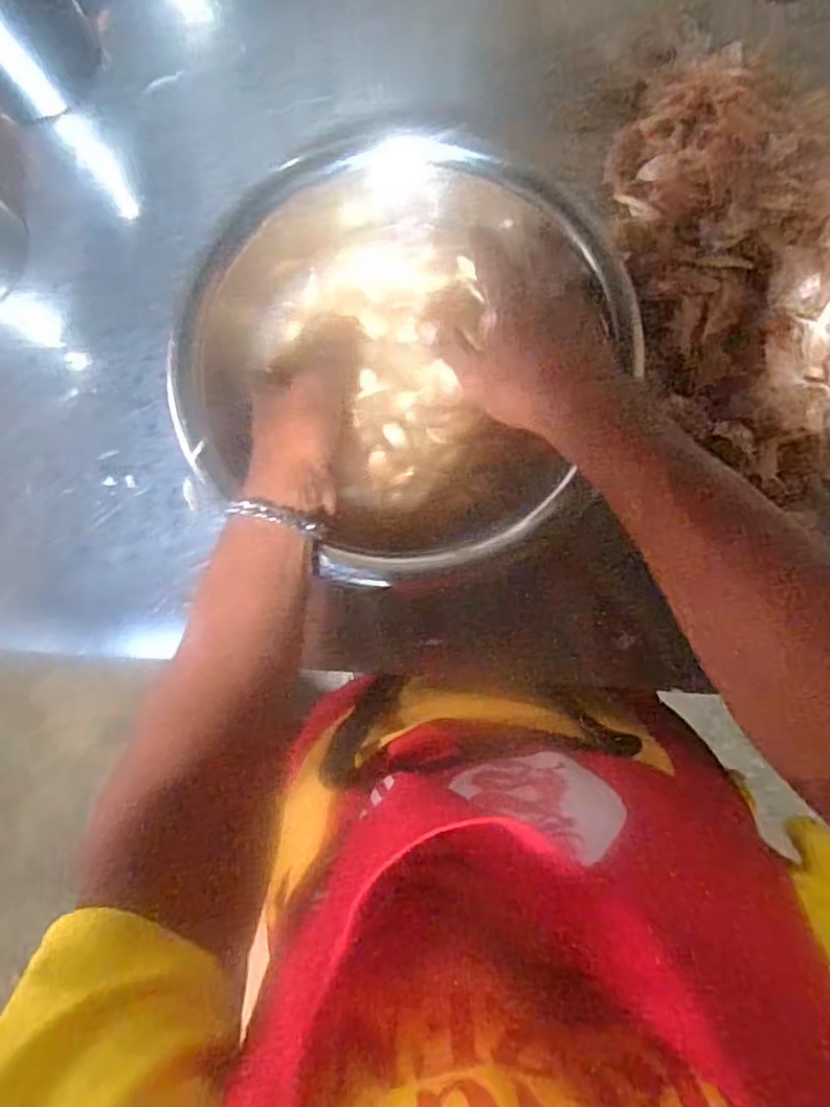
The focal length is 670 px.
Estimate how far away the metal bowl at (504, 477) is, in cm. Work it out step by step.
Edge pixels: (167, 360), (644, 360)
Physical span ≈ 33.2 cm
Apparent span = 644 - 167 = 477 px
Depth = focal length · physical span / apparent span = 670 · 33.2 / 477 = 46.6 cm
